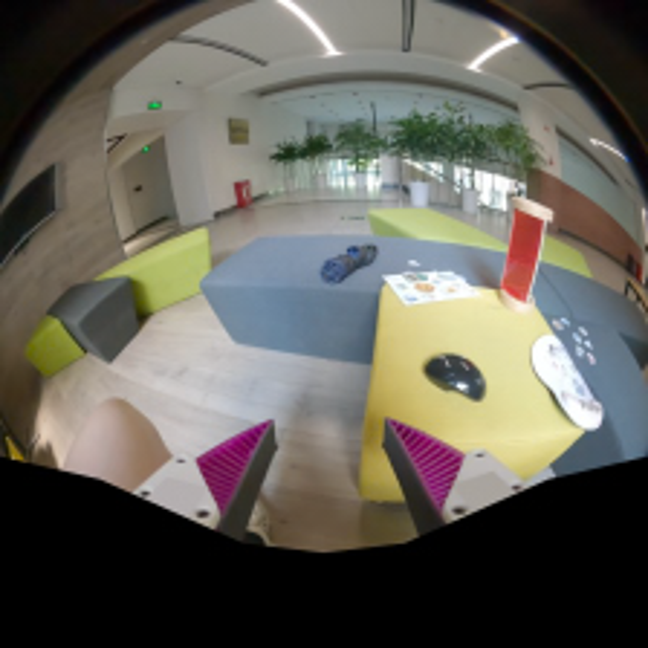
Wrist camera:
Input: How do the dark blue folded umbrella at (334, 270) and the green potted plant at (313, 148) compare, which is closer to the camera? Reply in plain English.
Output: That would be the dark blue folded umbrella.
